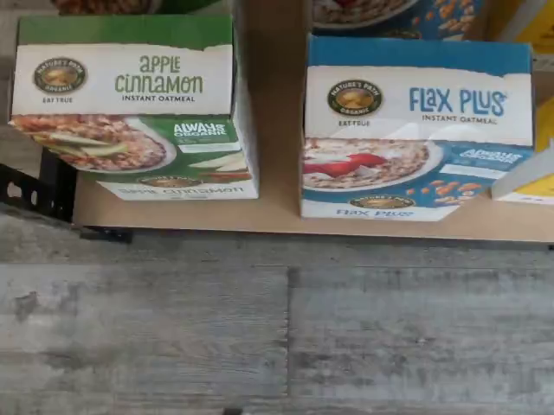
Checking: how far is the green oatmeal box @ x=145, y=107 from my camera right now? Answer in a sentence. Its depth is about 287mm.
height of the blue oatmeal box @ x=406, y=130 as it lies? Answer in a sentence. Its top is 206mm up.
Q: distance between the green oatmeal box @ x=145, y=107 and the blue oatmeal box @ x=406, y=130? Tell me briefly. Approximately 142mm.
